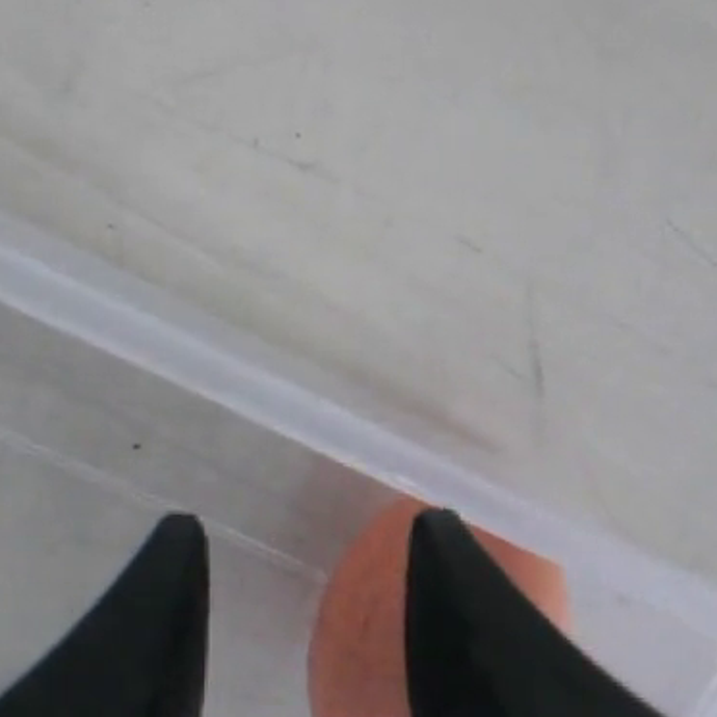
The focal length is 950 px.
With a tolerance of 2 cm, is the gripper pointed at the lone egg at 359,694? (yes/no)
no

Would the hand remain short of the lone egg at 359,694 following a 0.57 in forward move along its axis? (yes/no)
yes

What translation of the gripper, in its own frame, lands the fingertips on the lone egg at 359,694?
0.8 cm right, 4.2 cm down, 2.6 cm forward

